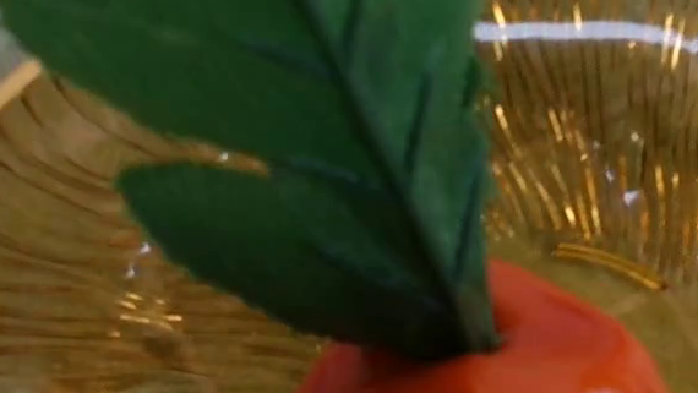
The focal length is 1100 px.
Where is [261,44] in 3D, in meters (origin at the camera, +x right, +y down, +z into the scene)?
(-0.007, -0.013, 0.096)

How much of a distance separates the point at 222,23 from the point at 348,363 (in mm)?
36

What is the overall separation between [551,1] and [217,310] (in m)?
0.09

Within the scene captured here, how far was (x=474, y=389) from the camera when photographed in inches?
3.91

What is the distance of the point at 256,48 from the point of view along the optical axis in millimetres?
96

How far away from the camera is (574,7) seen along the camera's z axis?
0.23 meters

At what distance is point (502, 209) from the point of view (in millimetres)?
236

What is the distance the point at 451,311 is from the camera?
0.337ft

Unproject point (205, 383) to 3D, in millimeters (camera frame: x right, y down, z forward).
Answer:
(-26, 34, 203)

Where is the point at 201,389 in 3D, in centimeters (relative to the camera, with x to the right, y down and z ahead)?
(-2.6, 3.5, 20.2)

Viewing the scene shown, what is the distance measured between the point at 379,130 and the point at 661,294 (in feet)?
0.54

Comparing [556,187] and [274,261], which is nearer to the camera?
[274,261]

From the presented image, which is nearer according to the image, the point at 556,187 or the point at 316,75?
the point at 316,75

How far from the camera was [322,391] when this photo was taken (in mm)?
109

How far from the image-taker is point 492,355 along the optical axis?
10.4 cm

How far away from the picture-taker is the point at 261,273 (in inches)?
4.21

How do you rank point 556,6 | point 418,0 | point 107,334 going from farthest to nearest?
point 556,6
point 107,334
point 418,0

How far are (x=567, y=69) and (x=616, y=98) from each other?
0.01 metres

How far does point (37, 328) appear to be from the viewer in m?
0.18

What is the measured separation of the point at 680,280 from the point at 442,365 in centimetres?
15.6

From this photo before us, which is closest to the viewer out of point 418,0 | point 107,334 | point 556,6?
point 418,0

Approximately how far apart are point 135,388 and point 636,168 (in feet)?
0.39
